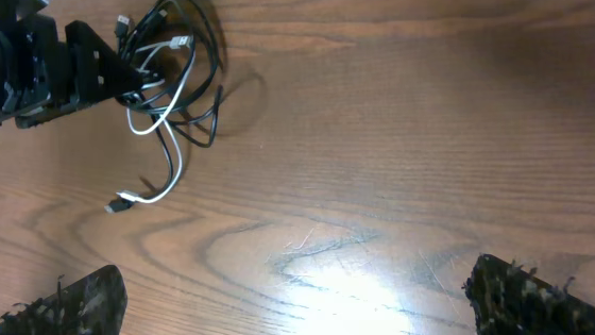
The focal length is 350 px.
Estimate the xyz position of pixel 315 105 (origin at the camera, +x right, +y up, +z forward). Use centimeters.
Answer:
(1.7, 6.1, 34.6)

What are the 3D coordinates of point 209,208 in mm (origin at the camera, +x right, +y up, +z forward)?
(-98, -46, 381)

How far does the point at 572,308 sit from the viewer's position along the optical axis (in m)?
0.069

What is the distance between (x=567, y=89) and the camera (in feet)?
0.897

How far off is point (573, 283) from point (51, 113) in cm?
42.3

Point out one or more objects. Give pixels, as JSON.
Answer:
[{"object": "cables", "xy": [168, 66]}]

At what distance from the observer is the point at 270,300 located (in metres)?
0.350

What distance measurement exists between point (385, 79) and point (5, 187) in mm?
574

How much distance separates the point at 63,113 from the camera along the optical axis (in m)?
0.266

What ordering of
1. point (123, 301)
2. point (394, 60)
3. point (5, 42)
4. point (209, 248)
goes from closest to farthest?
point (123, 301) → point (5, 42) → point (394, 60) → point (209, 248)

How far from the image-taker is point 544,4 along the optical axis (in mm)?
282

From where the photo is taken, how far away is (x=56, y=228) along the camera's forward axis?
18.43 inches

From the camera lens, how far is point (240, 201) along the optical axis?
0.368 metres

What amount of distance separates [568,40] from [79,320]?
356 millimetres

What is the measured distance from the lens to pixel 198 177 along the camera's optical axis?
38.9 cm

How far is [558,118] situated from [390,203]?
0.479ft

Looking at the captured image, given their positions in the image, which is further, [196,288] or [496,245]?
[196,288]

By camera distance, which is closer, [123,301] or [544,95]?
[123,301]
